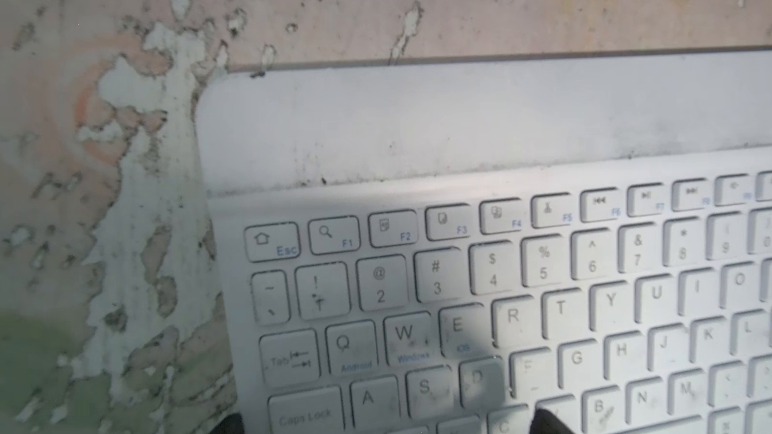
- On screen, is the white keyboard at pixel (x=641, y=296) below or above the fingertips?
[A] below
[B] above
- [B]
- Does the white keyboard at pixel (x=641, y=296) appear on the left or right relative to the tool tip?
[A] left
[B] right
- [B]
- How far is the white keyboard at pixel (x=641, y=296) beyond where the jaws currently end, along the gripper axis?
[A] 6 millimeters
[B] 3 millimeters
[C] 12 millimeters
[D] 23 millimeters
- [D]
